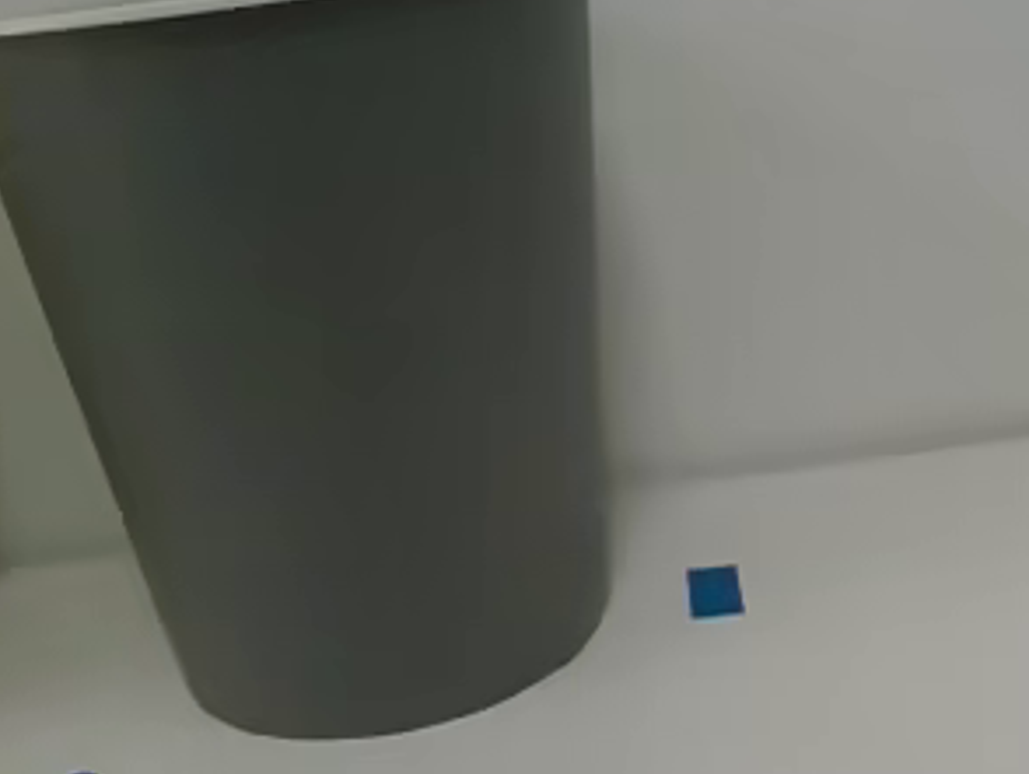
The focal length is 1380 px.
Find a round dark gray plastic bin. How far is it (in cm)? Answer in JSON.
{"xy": [330, 334], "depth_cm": 37.8}
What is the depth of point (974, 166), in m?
0.562
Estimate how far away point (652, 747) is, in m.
0.411
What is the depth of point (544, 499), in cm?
43.5
